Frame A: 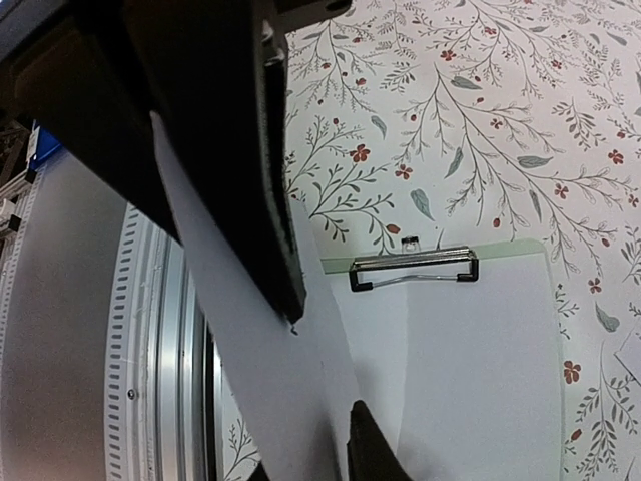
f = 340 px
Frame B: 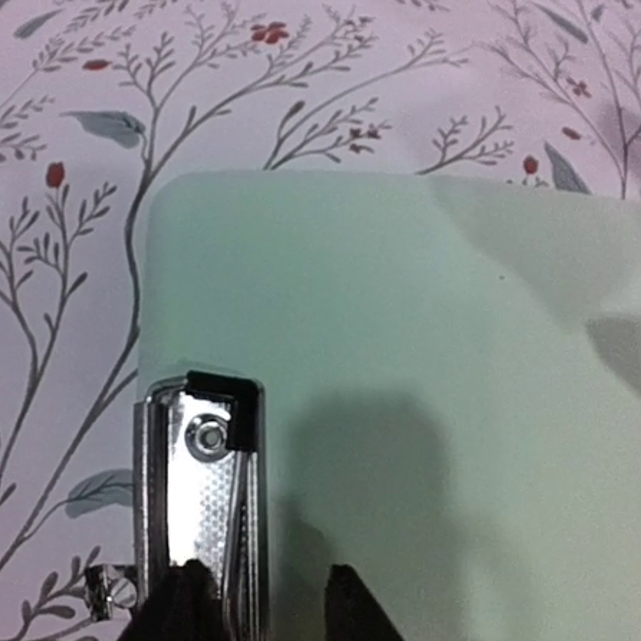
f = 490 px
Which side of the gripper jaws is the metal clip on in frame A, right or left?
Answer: right
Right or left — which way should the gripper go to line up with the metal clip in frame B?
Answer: left
